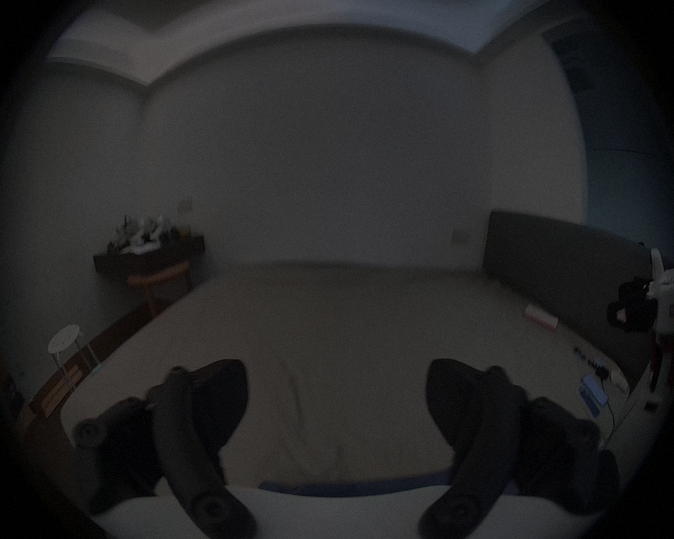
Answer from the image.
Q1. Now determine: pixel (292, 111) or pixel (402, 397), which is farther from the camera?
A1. Pixel (292, 111).

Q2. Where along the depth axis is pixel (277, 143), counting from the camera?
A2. 114.5 centimetres.

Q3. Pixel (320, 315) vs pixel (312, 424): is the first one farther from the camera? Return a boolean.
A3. True

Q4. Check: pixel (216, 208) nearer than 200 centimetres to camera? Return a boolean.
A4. True

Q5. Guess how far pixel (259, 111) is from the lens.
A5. 105.3 centimetres.

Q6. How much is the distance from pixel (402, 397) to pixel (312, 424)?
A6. 22.7 centimetres.

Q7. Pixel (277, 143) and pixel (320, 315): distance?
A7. 115.5 centimetres.

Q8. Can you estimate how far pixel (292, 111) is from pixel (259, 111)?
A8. 25.3 centimetres.

